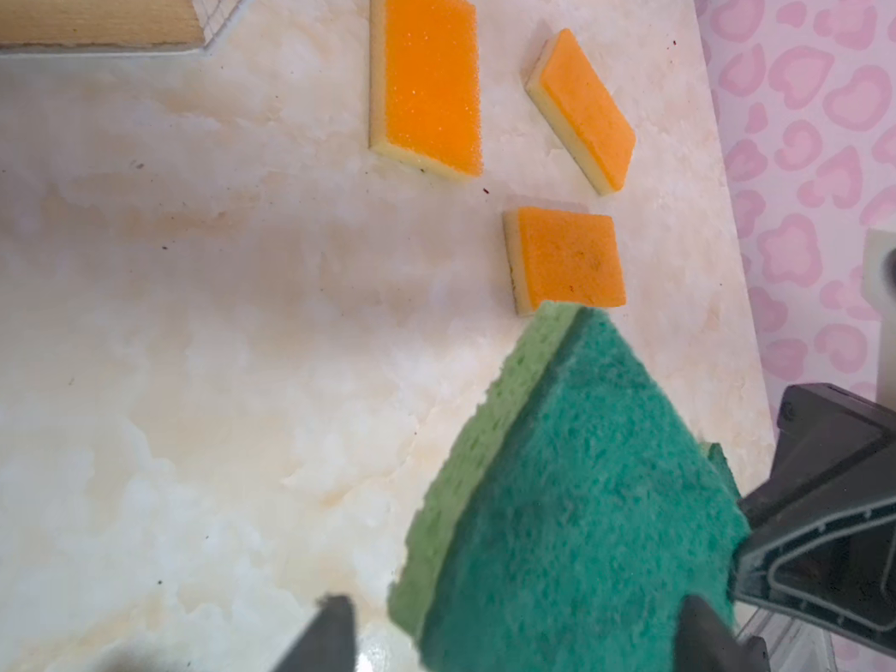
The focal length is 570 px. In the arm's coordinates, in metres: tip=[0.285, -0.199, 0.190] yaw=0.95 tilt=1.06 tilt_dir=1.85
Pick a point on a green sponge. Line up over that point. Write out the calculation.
Green sponge: pixel (582, 519)
Going straight down, the gripper lands at: (466, 623)
Error right in the image ≈ 0.025 m
Error up in the image ≈ 0.015 m
Image right, in the arm's axes = (cos(yaw), sin(yaw)) = (cos(0.95), sin(0.95)) = (0.582, 0.813)
Image up, in the arm's axes = (-sin(yaw), cos(yaw)) = (-0.813, 0.582)
Move = error right × image right + error up × image up = 0.025 × (0.582, 0.813) + 0.015 × (-0.813, 0.582) = (0.002, 0.029) m
Target = tip + move = (0.285, -0.199) + (0.002, 0.029) = (0.287, -0.170) m
Distance to move = √(0.002² + 0.029²) = 0.029 m
Lined up to begin with (within 0.02 m)? 0.029 ≥ 0.02, so no
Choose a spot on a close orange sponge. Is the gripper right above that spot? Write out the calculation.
Close orange sponge: pixel (576, 105)
Going straight down, the gripper lands at: (466, 623)
Error right in the image ≈ 0.257 m
Error up in the image ≈ 0.293 m
Image right, in the arm's axes = (cos(yaw), sin(yaw)) = (cos(0.95), sin(0.95)) = (0.582, 0.813)
Image up, in the arm's axes = (-sin(yaw), cos(yaw)) = (-0.813, 0.582)
Move = error right × image right + error up × image up = 0.257 × (0.582, 0.813) + 0.293 × (-0.813, 0.582) = (-0.089, 0.379) m
Target = tip + move = (0.285, -0.199) + (-0.089, 0.379) = (0.196, 0.180) m
Distance to move = √((-0.089)² + 0.379²) = 0.389 m
Lined up (within 0.02 m)? 0.389 ≥ 0.02, so no
